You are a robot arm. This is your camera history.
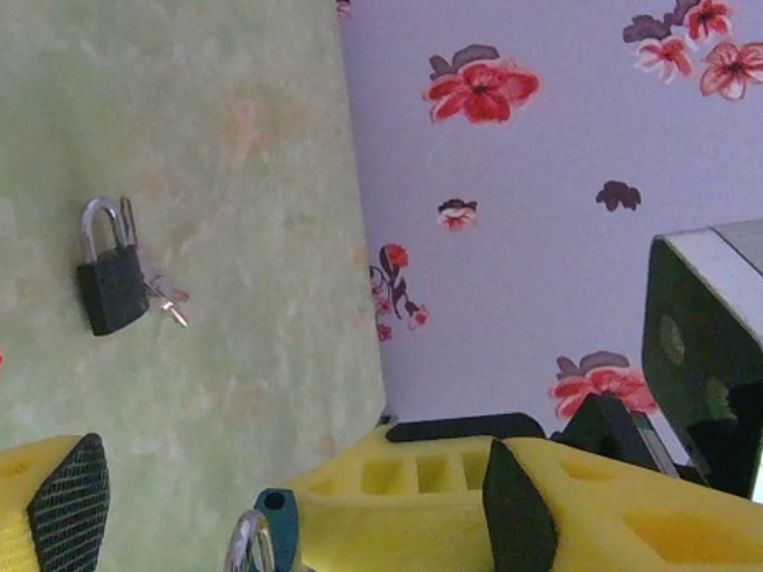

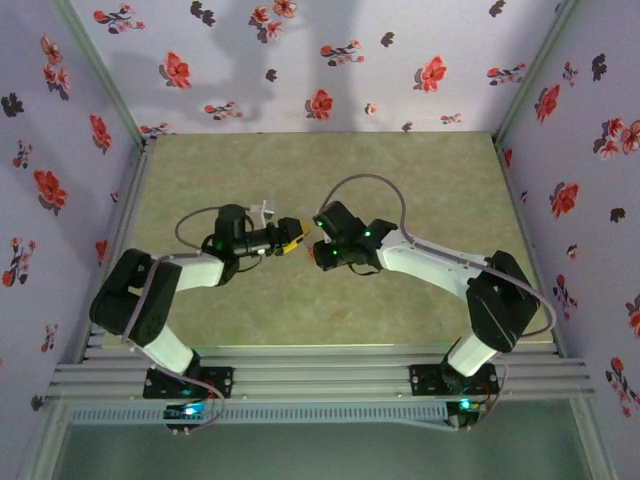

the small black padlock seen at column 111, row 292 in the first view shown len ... 5.0 cm.
